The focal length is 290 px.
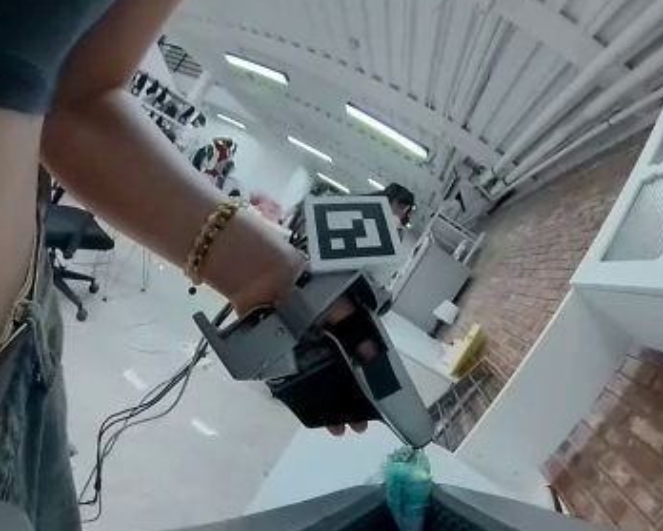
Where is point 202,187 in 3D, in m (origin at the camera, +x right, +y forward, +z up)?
(-0.093, 0.215, 0.058)

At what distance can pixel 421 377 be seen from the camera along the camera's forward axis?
1.366m

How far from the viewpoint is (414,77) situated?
2.918 meters

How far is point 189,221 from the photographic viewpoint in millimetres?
206

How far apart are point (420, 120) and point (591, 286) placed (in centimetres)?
340.2

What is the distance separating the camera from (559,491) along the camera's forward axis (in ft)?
1.356

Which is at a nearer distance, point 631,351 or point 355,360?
point 355,360

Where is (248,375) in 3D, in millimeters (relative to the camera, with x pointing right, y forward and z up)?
(-57, 182, -69)

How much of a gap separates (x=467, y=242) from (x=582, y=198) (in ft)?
5.403

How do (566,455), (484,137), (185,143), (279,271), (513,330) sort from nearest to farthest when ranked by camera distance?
(279,271), (566,455), (513,330), (484,137), (185,143)

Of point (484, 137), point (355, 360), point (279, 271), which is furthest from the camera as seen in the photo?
point (484, 137)

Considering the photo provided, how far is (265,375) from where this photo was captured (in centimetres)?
18.6

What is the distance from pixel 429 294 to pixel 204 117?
487.2cm

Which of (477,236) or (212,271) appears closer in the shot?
(212,271)

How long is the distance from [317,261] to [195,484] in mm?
1285

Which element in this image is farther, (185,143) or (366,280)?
(185,143)

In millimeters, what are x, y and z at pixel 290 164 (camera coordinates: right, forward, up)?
(-697, 4925, 1657)

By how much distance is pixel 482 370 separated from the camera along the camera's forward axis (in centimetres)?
116.0

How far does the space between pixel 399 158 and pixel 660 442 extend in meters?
4.687

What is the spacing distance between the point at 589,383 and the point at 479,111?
3023 millimetres

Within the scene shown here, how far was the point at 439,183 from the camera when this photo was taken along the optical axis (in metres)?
4.353

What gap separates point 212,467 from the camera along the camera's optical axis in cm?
107.1

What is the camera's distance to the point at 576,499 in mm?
354
